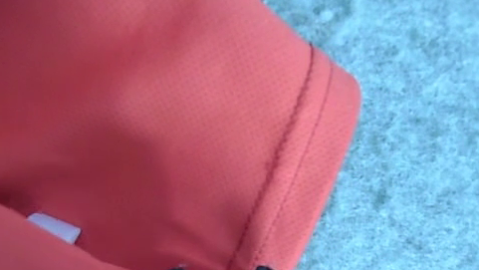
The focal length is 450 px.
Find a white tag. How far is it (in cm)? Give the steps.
Pixel: (55, 228)
Opposite edges: (31, 214), (78, 238)
Size in the image = √((78 − 31)² + (238 − 214)²) = 53 px
True size ≈ 1.7 cm
Distance from the camera = focal length × true size ÷ size in the image = 450 × 1.7 ÷ 53 = 14.4 cm
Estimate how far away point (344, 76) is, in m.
0.13
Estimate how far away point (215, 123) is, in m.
0.13
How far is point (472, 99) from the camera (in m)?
0.15
